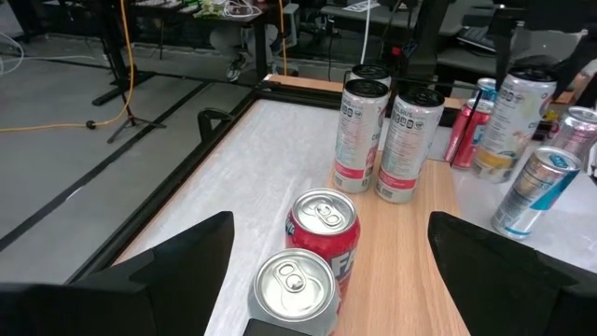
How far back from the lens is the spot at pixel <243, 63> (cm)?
Roughly 279.2 cm from the viewpoint.
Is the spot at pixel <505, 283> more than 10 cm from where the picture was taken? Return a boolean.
False
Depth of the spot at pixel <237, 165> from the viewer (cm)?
I'd estimate 57.3 cm.
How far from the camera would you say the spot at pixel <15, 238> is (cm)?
Approximately 152.0 cm.
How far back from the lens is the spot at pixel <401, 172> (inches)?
Estimated at 15.6 in.
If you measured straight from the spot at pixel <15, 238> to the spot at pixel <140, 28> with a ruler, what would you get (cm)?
Around 294.4 cm.
